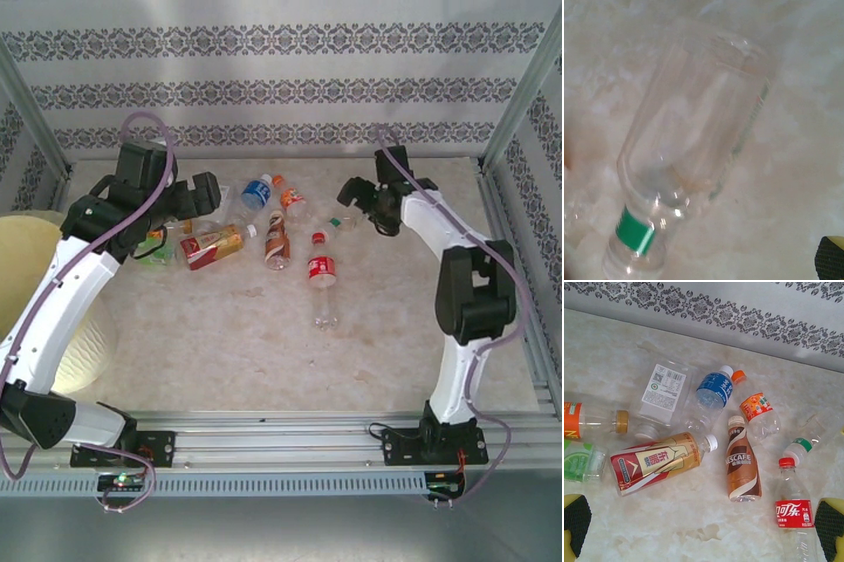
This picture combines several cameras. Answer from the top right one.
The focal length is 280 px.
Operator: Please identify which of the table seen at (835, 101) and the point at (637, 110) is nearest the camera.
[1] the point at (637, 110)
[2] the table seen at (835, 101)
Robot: [2] the table seen at (835, 101)
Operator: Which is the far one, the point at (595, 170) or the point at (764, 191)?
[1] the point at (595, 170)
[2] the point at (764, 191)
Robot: [1] the point at (595, 170)
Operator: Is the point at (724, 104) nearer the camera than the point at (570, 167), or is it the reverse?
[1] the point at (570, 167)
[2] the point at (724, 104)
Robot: [2] the point at (724, 104)
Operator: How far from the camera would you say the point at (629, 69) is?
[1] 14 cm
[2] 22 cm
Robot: [2] 22 cm
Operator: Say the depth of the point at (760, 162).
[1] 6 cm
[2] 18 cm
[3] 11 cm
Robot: [2] 18 cm
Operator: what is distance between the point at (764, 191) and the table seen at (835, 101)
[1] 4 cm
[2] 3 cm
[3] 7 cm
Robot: [3] 7 cm
